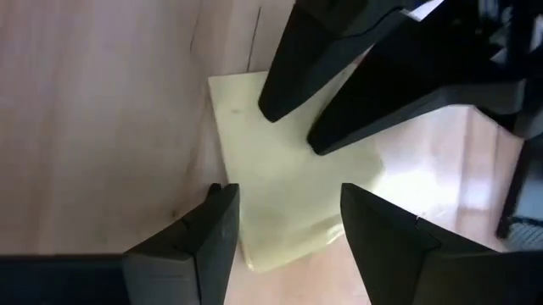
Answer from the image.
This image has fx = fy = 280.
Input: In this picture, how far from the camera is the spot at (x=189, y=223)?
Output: 7.2 cm from the camera.
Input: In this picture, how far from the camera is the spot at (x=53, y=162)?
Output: 8.7 cm from the camera.
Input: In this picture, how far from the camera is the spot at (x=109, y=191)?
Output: 9.5 cm from the camera.
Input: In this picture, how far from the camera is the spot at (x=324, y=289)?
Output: 14.1 cm from the camera.
